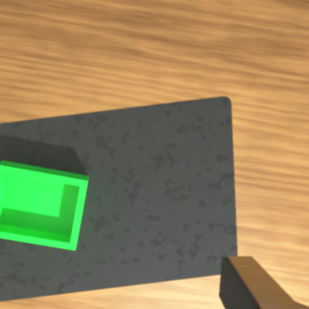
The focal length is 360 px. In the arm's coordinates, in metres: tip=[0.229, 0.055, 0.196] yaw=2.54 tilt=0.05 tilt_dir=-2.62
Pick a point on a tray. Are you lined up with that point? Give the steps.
Tray: pixel (37, 204)
Spot straight below the gripper: (99, 150)
Gap right in the picture ≈ -0.072 m
Gap up in the picture ≈ -0.059 m
Picture right, in the arm's axes = (cos(yaw), sin(yaw)) = (cos(2.54), sin(2.54)) = (-0.824, 0.566)
Picture up, in the arm's axes = (-sin(yaw), cos(yaw)) = (-0.566, -0.824)
Move = gap right × picture right + gap up × picture up = -0.072 × (-0.824, 0.566) + (-0.059) × (-0.566, -0.824) = (0.093, 0.008) m
New position = tip + move = (0.229, 0.055) + (0.093, 0.008) = (0.322, 0.063) m
Length of the move = √(0.093² + 0.008²) = 0.093 m
Lined up (within 0.02 m)? 0.093 ≥ 0.02, so no
